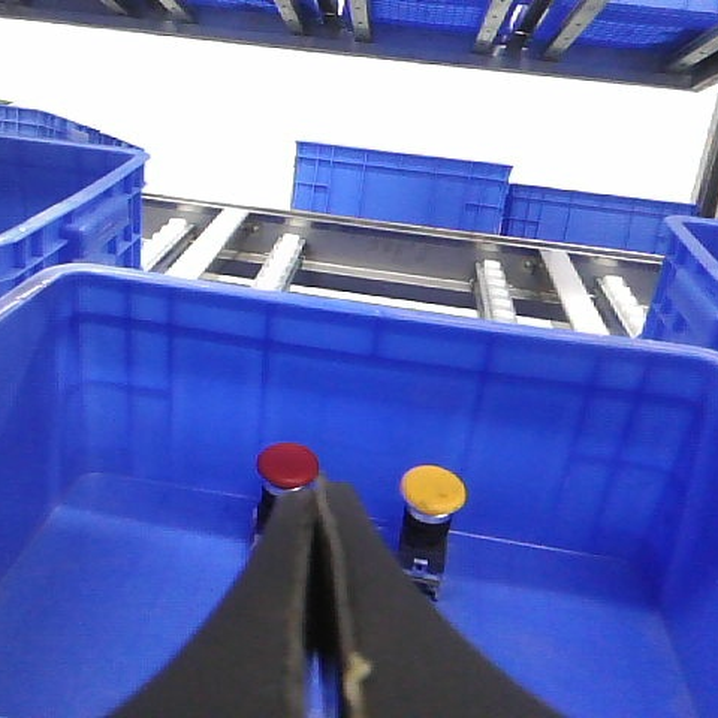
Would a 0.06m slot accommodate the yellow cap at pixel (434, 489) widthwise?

yep

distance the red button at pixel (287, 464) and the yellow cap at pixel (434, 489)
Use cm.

~8.7cm

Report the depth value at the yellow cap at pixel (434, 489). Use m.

~0.422m

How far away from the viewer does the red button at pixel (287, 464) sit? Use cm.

~43.4cm

